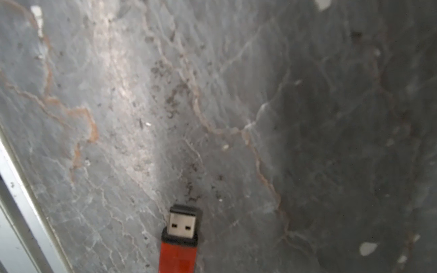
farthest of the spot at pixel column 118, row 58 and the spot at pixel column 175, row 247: The spot at pixel column 175, row 247
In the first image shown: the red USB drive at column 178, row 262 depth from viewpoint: 103 mm
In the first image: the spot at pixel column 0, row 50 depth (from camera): 76 mm
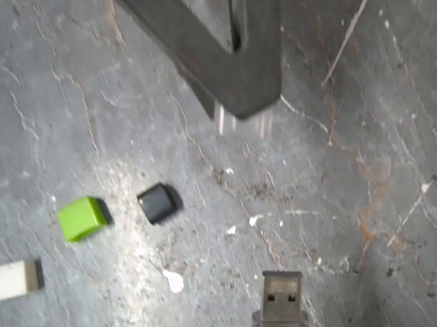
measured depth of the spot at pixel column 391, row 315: 131 mm
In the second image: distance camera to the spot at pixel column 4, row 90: 204 mm
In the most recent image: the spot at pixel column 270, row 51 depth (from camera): 80 mm
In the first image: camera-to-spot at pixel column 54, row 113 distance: 84 mm
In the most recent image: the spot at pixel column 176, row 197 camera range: 169 mm
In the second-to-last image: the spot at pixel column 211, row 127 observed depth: 89 mm
